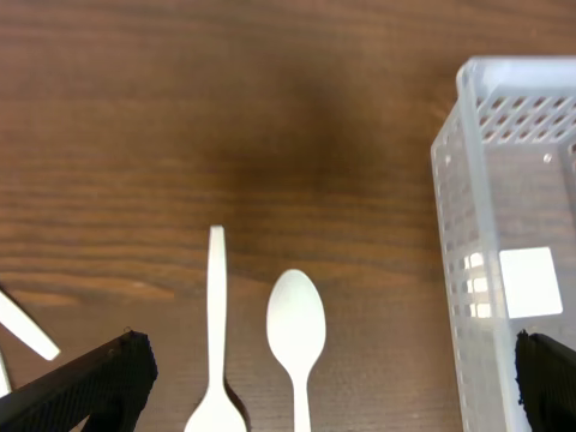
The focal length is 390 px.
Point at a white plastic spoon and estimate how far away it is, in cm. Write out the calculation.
Pixel: (294, 312)
Opposite edges: (273, 351), (321, 351)
Size in the image = 321 - 273 = 48 px
Actual size: about 3.1 cm
Distance from the camera = focal length * actual size / size in the image = 390 * 3.1 / 48 = 25.2 cm
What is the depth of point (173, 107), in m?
0.287
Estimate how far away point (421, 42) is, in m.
0.318
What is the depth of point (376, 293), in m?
0.267
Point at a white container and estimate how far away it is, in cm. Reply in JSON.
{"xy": [571, 162], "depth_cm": 29.2}
